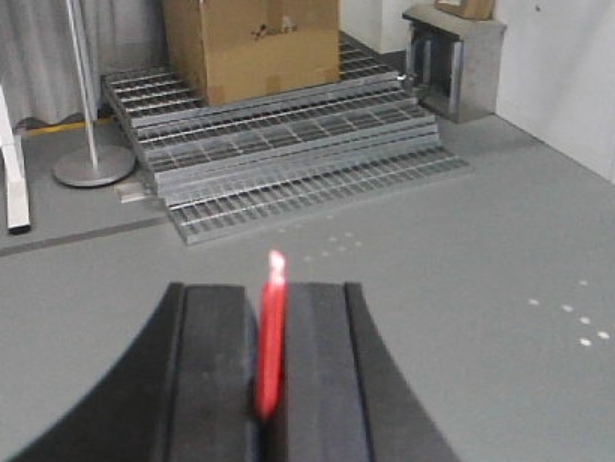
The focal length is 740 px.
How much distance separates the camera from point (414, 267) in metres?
1.948

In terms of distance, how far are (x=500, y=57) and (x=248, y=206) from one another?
112.6 centimetres

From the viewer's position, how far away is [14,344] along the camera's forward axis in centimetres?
169.8

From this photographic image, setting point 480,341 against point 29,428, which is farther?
point 480,341

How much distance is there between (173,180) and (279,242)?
0.362 m

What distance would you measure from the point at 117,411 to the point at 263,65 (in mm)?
2294

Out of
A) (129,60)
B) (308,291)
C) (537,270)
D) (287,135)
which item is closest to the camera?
(308,291)

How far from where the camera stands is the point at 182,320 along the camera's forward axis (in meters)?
0.113

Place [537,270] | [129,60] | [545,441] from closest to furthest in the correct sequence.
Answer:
1. [545,441]
2. [537,270]
3. [129,60]

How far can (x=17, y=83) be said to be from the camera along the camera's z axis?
258.6 centimetres

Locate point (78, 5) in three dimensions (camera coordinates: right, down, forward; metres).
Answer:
(-0.801, -0.789, 2.497)

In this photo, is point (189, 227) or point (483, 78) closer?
point (189, 227)

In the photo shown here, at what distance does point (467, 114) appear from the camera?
2696 millimetres

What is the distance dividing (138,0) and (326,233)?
4.055 ft

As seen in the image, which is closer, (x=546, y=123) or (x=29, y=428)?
(x=29, y=428)

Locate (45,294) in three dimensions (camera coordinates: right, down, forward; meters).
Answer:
(-0.652, 0.159, 1.849)

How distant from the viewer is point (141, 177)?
7.681 feet

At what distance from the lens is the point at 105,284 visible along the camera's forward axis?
1885mm

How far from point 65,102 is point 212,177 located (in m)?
0.860

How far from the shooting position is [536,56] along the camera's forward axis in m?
2.479

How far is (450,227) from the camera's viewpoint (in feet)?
6.906

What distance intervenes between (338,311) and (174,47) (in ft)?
8.310

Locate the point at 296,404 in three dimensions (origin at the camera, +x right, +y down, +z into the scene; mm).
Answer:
(-1, 21, 93)
